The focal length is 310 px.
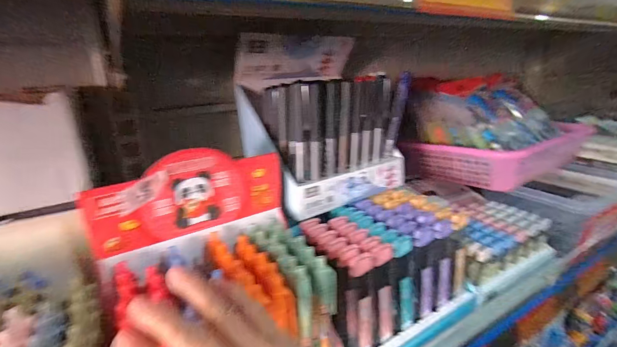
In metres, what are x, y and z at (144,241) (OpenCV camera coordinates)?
(-0.134, 0.056, 0.254)

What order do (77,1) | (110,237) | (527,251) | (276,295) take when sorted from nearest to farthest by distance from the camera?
1. (276,295)
2. (110,237)
3. (77,1)
4. (527,251)

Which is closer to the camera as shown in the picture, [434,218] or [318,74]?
[434,218]

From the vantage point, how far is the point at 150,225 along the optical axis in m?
0.253

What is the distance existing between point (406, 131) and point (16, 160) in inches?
20.14

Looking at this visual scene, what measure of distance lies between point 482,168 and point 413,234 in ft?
0.745

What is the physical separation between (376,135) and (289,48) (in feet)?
0.513

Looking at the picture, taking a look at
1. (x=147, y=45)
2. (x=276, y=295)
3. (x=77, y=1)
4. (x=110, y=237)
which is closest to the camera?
(x=276, y=295)

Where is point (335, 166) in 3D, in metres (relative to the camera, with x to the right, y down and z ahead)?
(0.031, -0.008, 0.346)

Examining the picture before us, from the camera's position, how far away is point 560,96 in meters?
0.812

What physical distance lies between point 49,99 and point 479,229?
0.471 m

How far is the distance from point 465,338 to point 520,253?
0.493ft

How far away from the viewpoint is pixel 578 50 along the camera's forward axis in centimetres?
73.3

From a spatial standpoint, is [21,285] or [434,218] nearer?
[21,285]

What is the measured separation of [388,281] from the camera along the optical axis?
28.0 centimetres

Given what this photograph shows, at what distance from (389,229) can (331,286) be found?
0.092m

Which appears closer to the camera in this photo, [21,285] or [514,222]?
[21,285]

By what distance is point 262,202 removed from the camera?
0.306 m

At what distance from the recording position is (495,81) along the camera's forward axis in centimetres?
56.1

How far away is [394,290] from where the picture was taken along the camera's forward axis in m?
0.285

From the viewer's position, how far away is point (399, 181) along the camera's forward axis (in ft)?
1.305

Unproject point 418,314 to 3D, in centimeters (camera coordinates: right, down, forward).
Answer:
(11.1, 14.4, 31.4)

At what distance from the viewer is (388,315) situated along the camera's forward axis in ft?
0.938
